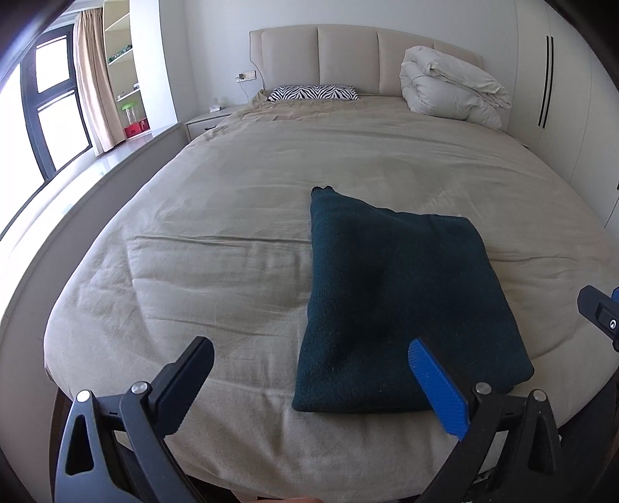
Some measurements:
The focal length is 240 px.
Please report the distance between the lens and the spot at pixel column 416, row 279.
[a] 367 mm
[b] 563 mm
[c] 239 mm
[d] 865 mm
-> c
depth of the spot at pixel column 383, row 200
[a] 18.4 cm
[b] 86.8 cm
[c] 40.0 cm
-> c
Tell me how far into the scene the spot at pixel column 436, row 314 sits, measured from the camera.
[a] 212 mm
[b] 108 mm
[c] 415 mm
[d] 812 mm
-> a
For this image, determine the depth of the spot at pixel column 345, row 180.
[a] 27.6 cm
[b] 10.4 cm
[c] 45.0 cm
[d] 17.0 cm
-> c
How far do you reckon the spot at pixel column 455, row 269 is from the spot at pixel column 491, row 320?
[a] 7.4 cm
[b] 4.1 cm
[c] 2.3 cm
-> a
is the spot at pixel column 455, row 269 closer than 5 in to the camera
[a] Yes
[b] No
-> b
